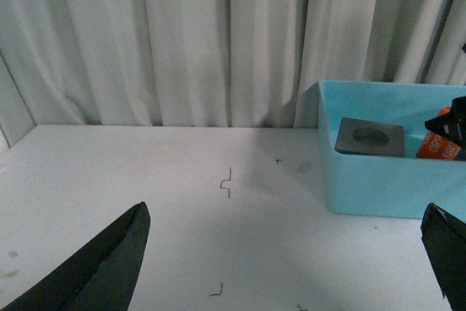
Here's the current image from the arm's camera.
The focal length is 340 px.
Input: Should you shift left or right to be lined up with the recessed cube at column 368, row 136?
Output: Right
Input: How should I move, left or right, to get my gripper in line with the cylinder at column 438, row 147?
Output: Right
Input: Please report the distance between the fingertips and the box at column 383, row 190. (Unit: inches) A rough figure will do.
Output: 14 inches
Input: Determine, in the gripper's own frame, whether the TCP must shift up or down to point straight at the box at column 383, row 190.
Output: Down
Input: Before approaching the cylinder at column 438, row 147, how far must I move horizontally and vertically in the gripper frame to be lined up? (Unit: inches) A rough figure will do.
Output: Right by 10 inches / down by 7 inches
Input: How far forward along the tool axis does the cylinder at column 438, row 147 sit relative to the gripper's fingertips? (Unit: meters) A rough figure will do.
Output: 0.30 meters
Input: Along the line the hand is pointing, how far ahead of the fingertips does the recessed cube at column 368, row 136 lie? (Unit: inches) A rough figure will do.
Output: 13 inches
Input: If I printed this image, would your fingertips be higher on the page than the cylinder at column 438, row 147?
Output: No
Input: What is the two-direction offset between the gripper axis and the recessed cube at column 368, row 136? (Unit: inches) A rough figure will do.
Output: Right by 6 inches / down by 7 inches
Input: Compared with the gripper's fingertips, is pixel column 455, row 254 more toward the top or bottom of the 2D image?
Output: Bottom
